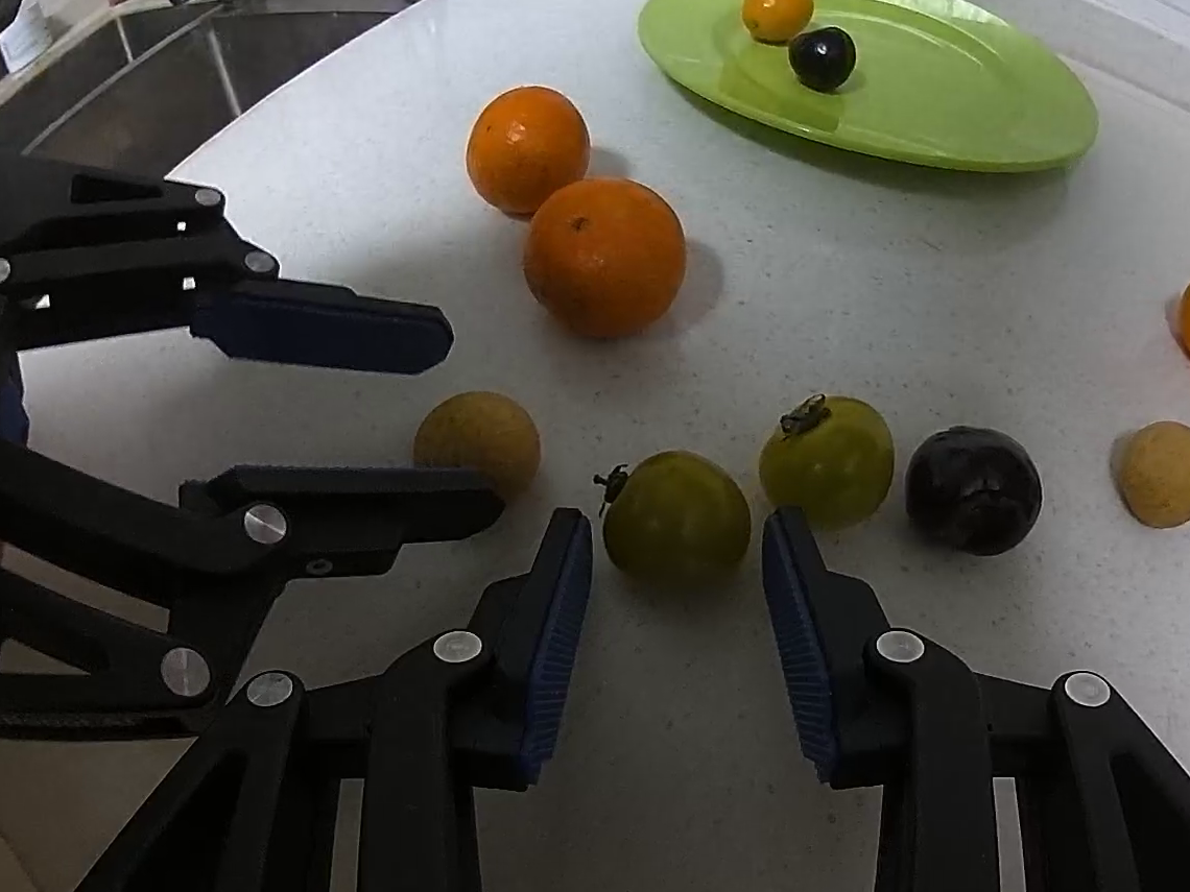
If the yellow-green tomato seen at (826,461) were moved slightly leftward in the frame, would it get farther from the small orange fruit seen at (605,244) in the image?
(a) no
(b) yes
a
If the camera were pointing due north, would the small orange fruit seen at (605,244) be east or west of the dark round fruit seen at (971,484)?
(a) west
(b) east
a
